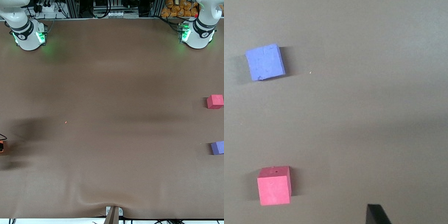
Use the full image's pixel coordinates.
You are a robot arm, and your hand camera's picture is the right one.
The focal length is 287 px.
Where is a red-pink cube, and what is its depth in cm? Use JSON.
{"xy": [274, 187], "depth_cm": 57.5}
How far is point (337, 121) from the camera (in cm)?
60.9
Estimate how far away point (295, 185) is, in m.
0.63
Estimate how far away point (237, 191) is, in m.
0.64
